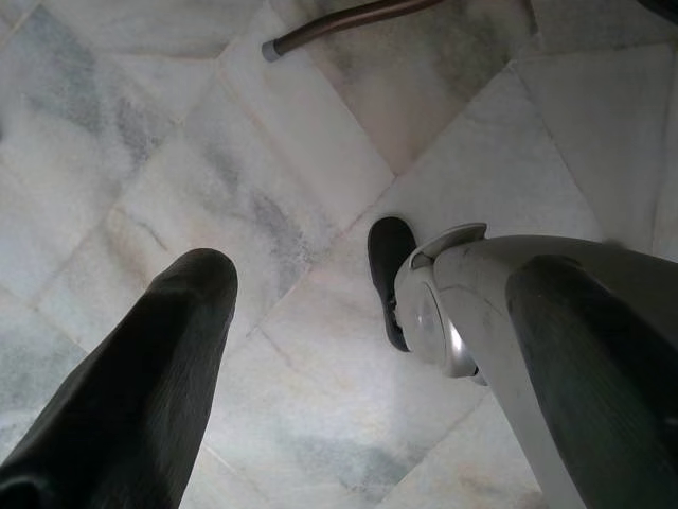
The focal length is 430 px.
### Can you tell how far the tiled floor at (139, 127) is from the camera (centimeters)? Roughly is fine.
It's 61 cm away.

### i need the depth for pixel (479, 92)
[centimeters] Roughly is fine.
Depth: 59 cm.

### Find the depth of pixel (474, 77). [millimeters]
The camera is 592 mm from pixel (474, 77).

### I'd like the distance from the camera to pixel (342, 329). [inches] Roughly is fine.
I'd say 24 in.

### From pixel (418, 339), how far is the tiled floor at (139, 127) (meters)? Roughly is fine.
About 0.51 m.

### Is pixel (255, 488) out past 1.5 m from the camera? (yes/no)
no

